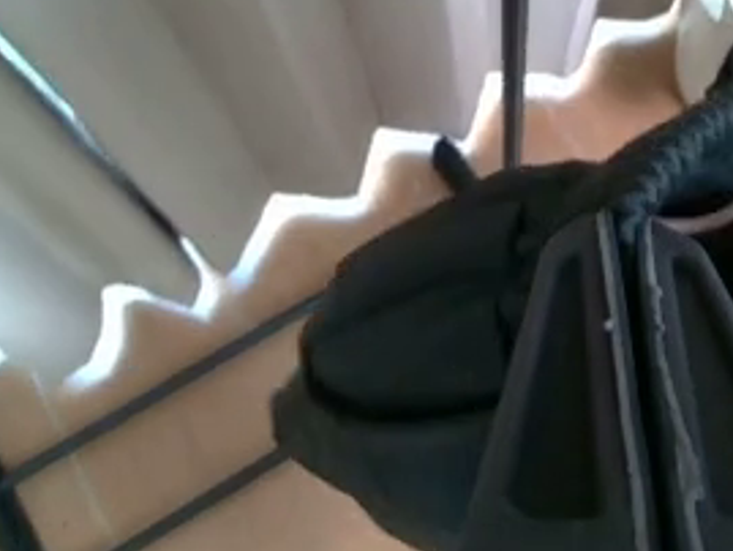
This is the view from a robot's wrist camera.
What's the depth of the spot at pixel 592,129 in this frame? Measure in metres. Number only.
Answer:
1.37
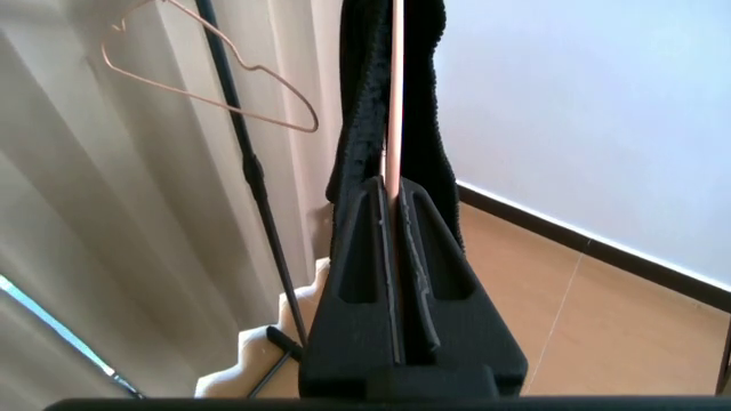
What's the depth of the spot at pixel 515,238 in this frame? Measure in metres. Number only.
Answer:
1.59
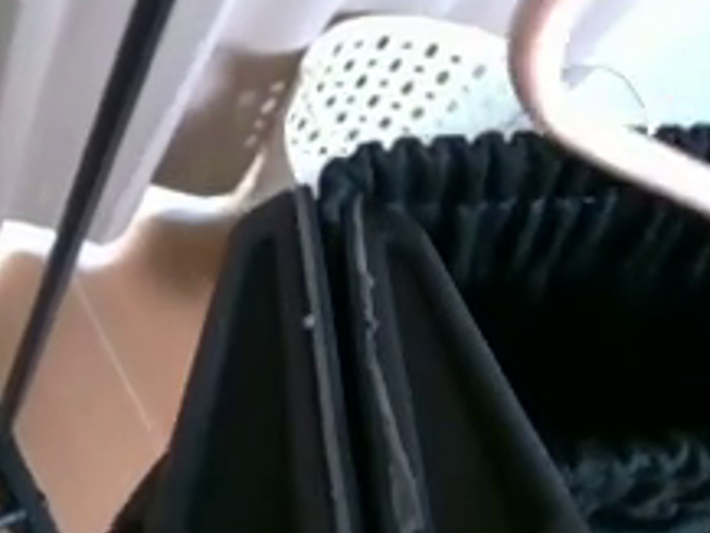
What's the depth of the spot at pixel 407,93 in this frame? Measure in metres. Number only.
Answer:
1.35
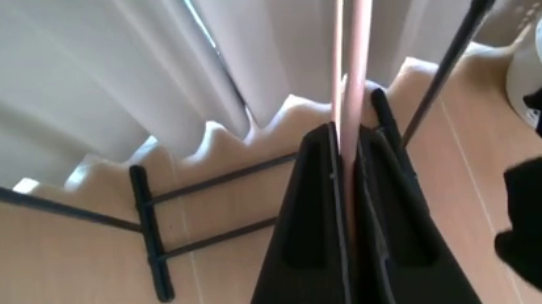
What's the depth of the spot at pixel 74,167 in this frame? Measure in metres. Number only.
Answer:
1.34
